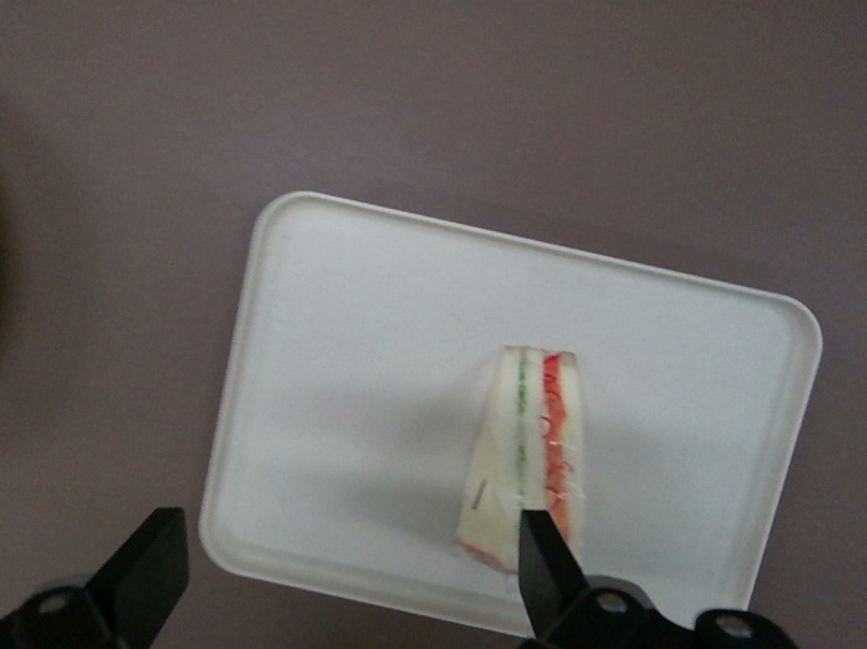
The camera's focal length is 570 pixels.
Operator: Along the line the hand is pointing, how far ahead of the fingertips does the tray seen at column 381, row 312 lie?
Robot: roughly 22.8cm
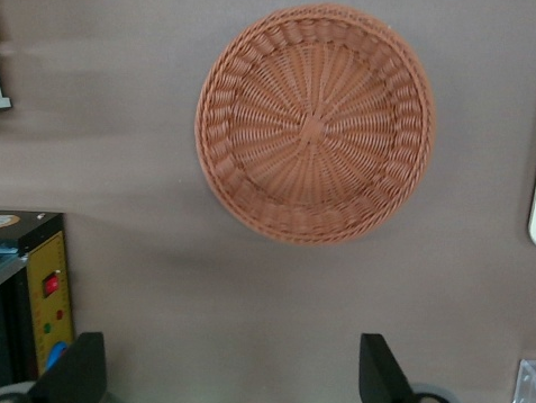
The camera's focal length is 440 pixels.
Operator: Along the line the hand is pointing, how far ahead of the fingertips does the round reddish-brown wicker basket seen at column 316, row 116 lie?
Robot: roughly 43.0cm
